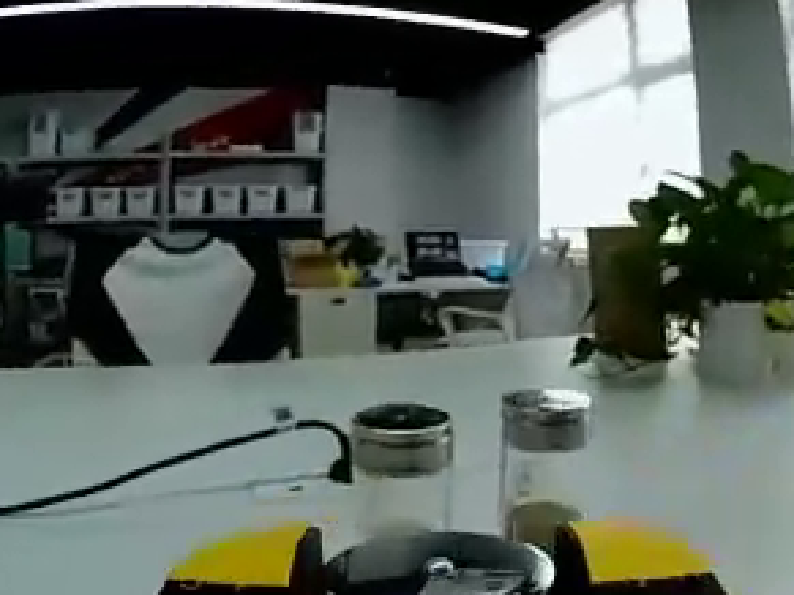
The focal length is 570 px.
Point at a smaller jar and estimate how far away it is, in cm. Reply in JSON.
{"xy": [405, 443], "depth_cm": 27.6}
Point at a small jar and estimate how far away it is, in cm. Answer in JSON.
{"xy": [544, 418], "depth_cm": 30.9}
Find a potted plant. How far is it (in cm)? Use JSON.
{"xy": [748, 252], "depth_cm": 77.8}
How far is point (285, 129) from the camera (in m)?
5.092
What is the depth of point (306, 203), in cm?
499.6
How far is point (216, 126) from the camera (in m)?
4.887
